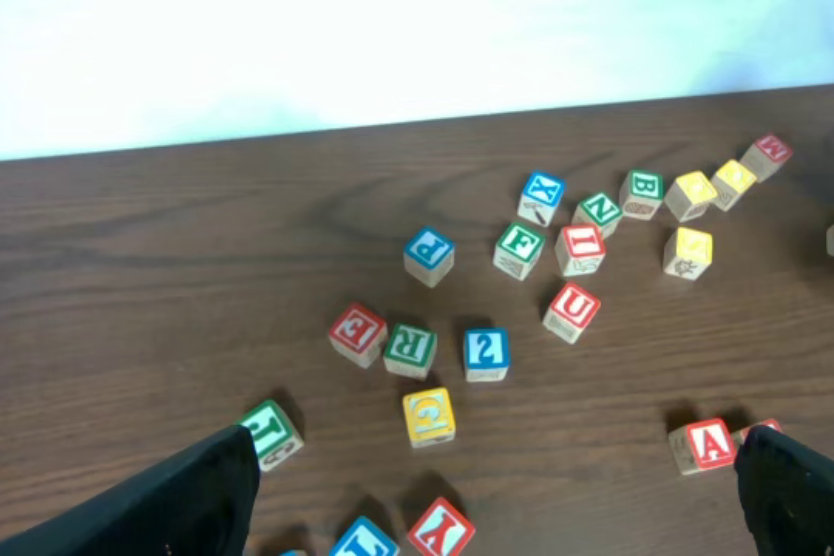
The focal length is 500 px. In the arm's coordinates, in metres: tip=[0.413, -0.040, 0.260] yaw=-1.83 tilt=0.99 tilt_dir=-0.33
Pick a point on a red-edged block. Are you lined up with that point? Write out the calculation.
Red-edged block: pixel (357, 334)
Going straight down, the gripper lands at: (446, 532)
Offset right in the picture ~ -0.069 m
Offset up in the picture ~ 0.123 m
Picture right, in the arm's axes = (cos(yaw), sin(yaw)) = (cos(-1.83), sin(-1.83)) = (-0.256, -0.967)
Picture up, in the arm's axes = (-sin(yaw), cos(yaw)) = (0.967, -0.256)
Move = offset right * picture right + offset up * picture up = -0.069 * (-0.256, -0.967) + 0.123 * (0.967, -0.256) = (0.137, 0.035) m
Goal = tip + move = (0.413, -0.040) + (0.137, 0.035) = (0.550, -0.005) m
Distance to move = sqrt(0.137**2 + 0.035**2) = 0.141 m
Lined up (within 0.02 m)? 0.141 >= 0.02, so no
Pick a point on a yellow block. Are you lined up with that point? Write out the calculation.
Yellow block: pixel (430, 416)
Going straight down, the gripper lands at: (446, 532)
Offset right in the picture ~ -0.014 m
Offset up in the picture ~ 0.069 m
Picture right, in the arm's axes = (cos(yaw), sin(yaw)) = (cos(-1.83), sin(-1.83)) = (-0.256, -0.967)
Picture up, in the arm's axes = (-sin(yaw), cos(yaw)) = (0.967, -0.256)
Move = offset right * picture right + offset up * picture up = -0.014 * (-0.256, -0.967) + 0.069 * (0.967, -0.256) = (0.070, -0.004) m
Goal = tip + move = (0.413, -0.040) + (0.070, -0.004) = (0.483, -0.044) m
Distance to move = sqrt(0.070**2 + (-0.004)**2) = 0.070 m
Lined up (within 0.02 m)? 0.070 >= 0.02, so no
